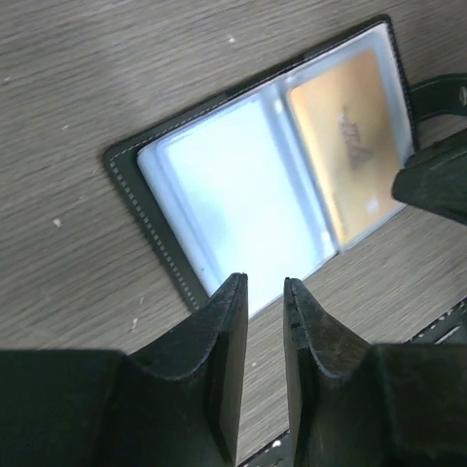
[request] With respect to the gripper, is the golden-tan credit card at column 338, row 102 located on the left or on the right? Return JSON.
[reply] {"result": "right"}
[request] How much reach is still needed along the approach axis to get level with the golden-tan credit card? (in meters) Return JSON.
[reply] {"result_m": 0.095}
